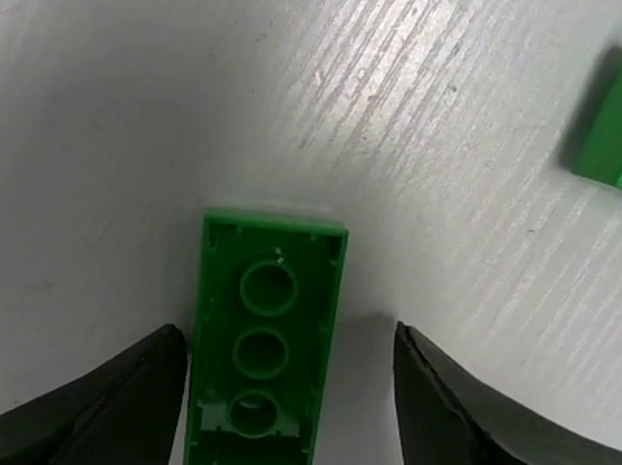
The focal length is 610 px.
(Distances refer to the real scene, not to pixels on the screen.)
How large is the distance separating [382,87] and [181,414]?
9.4 centimetres

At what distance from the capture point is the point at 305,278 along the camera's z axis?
13.6 centimetres

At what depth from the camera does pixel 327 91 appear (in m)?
0.138

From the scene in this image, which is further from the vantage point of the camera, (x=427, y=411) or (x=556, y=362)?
(x=556, y=362)

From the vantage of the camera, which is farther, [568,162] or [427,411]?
[568,162]

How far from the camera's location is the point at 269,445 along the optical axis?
145 mm

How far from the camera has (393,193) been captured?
14.5 centimetres

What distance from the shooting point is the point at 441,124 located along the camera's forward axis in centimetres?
14.2

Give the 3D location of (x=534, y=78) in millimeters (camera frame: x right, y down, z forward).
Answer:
(51, -35, 141)

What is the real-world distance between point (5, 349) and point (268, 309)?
0.223 ft

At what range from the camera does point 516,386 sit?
160mm

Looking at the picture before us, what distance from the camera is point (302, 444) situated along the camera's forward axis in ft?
0.473

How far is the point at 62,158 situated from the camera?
136 millimetres

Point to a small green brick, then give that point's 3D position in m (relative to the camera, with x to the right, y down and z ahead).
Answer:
(265, 402), at (-0.011, 0.040, 0.141)

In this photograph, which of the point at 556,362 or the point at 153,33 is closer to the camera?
the point at 153,33

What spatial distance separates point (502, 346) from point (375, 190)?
0.178 ft

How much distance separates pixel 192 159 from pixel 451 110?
60 mm

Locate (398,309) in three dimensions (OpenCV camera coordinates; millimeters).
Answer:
(22, 20, 152)
